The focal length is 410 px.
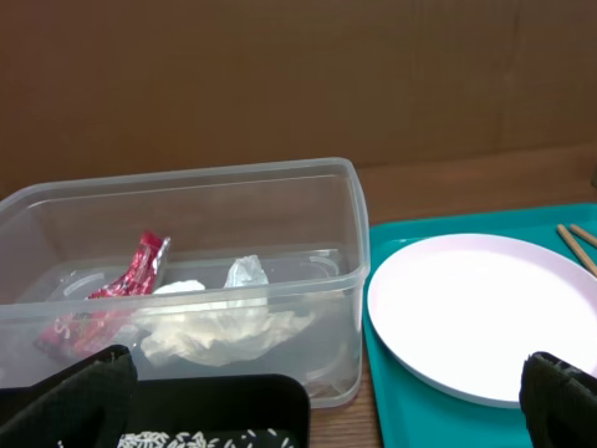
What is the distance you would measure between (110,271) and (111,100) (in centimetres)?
27.6

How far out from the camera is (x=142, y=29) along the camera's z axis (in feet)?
1.747

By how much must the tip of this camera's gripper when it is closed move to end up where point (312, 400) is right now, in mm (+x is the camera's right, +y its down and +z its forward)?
(3, 83, 173)

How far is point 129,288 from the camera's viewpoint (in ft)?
1.212

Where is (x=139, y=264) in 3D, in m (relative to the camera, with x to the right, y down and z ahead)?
(-0.144, 0.037, 0.382)

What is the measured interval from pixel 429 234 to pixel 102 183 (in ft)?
1.082

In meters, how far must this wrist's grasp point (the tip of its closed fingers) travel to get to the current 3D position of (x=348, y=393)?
0.195

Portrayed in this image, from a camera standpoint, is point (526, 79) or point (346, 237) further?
point (526, 79)

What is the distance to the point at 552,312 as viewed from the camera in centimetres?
30.4

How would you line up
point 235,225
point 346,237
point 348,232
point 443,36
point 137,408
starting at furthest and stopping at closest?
point 443,36
point 235,225
point 346,237
point 348,232
point 137,408

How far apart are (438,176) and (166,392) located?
0.451 m

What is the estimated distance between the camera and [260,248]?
424 millimetres

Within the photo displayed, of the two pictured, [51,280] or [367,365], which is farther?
[51,280]

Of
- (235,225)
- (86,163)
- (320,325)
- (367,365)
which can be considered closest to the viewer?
(320,325)

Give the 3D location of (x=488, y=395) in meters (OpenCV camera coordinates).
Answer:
(0.119, 0.107, 0.242)

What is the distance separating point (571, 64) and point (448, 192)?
271 mm

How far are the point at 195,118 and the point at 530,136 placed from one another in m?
0.505

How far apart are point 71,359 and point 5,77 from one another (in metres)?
0.495

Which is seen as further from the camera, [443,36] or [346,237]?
[443,36]

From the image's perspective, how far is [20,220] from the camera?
1.267 ft

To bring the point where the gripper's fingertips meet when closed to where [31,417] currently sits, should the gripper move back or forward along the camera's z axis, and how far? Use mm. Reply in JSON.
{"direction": "back", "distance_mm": 28}

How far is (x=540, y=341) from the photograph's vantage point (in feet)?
0.931

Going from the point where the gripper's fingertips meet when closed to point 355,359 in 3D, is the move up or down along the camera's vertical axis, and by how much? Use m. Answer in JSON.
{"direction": "down", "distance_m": 0.055}

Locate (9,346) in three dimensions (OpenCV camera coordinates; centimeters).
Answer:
(-17.3, 7.4, 25.5)

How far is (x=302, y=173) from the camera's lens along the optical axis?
0.375m

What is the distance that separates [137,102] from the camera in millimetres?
582

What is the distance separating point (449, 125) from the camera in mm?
585
